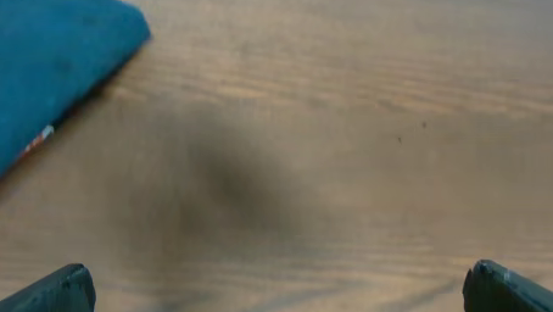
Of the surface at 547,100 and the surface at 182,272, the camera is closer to the surface at 182,272.
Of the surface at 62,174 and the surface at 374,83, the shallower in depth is the surface at 62,174.
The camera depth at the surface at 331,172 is 379 mm.
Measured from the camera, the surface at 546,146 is 441 mm away.
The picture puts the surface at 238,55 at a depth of 427 mm.
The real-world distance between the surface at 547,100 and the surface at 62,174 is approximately 539 mm.
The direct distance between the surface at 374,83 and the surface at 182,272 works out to 283 mm.
